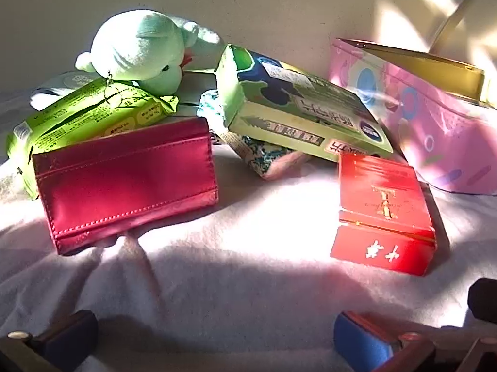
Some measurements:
- To put the green carton near <273, 102> where the green packet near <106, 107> is, should it go right or left in the photo? Return JSON.
- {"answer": "left"}
- What 3D move in camera directions (left/right, up/down, forward/back) takes the magenta wallet near <108, 185> to the position of the green packet near <106, 107>? Give it in centimeters. Count right and down and forward as positive. Return JSON.
- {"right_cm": -2.6, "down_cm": -6.9, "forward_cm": 7.1}
- From the camera's view, to reach the red box near <386, 229>, which way must the magenta wallet travel horizontally? Return JSON.
- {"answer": "right"}
- To get to the pale green plush toy, must the red box near <386, 229> move right or left in the picture? Return JSON.
- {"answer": "left"}
- Is the magenta wallet less than 8 centimeters in width? Return JSON.
- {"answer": true}
- Regarding the picture, is the red box near <386, 229> down or up from the pale green plush toy? Return JSON.
- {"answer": "down"}
- From the camera's viewpoint, does the red box near <386, 229> sit closer or farther than the green packet? Return JSON.
- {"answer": "closer"}
